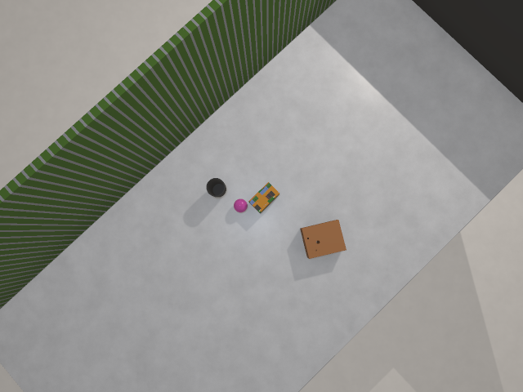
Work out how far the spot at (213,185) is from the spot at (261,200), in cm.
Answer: 15.3 centimetres
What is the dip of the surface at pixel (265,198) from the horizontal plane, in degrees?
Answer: 0°
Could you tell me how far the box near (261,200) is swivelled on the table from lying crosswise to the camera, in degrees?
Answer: 45°
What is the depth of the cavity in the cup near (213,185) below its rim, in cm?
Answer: 6.7 centimetres
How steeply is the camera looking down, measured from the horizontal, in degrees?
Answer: 84°
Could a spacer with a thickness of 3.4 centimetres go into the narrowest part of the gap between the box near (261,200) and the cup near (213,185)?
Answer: Yes
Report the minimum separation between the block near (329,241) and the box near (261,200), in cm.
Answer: 11.1 centimetres
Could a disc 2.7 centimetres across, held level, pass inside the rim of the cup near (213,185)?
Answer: Yes
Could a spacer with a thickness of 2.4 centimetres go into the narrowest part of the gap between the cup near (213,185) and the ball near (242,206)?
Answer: Yes
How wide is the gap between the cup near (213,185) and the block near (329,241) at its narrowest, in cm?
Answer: 23.6 centimetres
